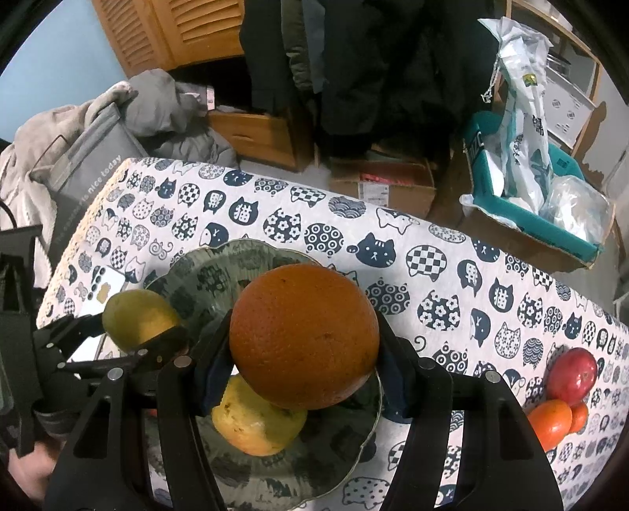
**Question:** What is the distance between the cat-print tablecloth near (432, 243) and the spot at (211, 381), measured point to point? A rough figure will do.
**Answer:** The direct distance between the cat-print tablecloth near (432, 243) and the spot at (211, 381) works out to 0.22 m.

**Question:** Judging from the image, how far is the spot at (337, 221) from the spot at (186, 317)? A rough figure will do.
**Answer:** Measured point to point, the spot at (337, 221) and the spot at (186, 317) are 0.20 m apart.

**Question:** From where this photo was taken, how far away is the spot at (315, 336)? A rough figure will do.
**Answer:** The distance from the camera to the spot at (315, 336) is 0.08 m.

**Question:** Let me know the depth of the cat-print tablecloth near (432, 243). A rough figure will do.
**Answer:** Along the camera's viewing axis, the cat-print tablecloth near (432, 243) is 0.21 m out.

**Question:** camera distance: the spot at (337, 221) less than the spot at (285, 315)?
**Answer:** no

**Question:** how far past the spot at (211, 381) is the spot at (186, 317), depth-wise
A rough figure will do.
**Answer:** The distance from the camera to the spot at (186, 317) exceeds that to the spot at (211, 381) by 0.17 m.

